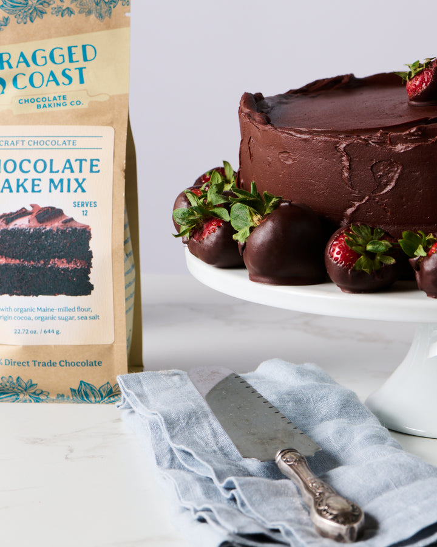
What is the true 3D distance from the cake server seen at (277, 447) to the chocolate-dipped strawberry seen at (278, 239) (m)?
0.113 m
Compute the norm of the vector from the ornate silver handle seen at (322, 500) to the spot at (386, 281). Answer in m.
0.131 m
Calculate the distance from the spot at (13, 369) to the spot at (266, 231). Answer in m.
0.232 m
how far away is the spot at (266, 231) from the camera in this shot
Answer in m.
0.614 m
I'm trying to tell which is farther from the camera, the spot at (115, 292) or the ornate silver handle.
the spot at (115, 292)
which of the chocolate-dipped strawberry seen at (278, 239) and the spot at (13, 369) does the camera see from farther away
the spot at (13, 369)
